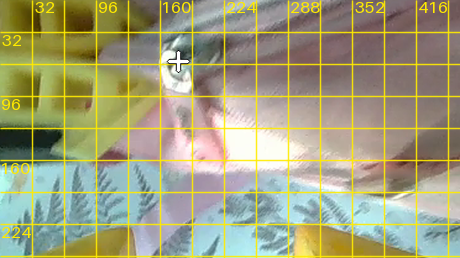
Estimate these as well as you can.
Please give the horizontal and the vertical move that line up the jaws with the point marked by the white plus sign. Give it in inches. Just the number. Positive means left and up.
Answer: (0.3, 1.1)
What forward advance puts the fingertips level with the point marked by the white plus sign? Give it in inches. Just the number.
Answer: 1.2
